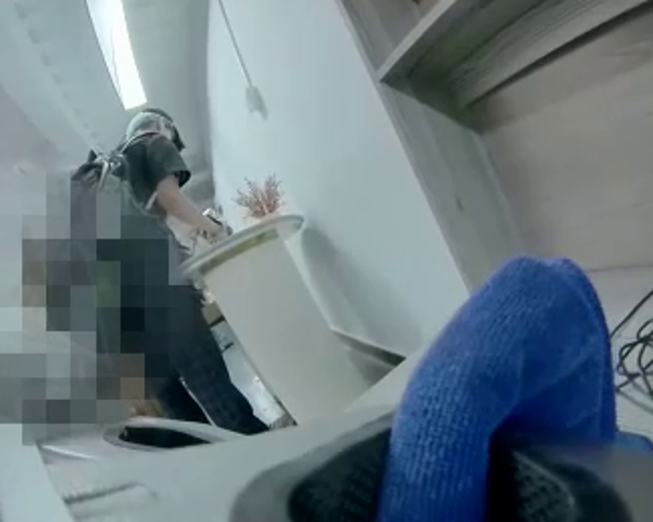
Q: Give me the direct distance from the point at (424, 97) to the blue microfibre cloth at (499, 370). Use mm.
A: Just about 373 millimeters.
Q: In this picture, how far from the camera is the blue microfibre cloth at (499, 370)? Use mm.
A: It's 69 millimeters away.
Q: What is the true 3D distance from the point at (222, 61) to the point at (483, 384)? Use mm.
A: approx 2088 millimeters
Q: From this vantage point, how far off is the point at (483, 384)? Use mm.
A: Estimated at 68 millimeters.
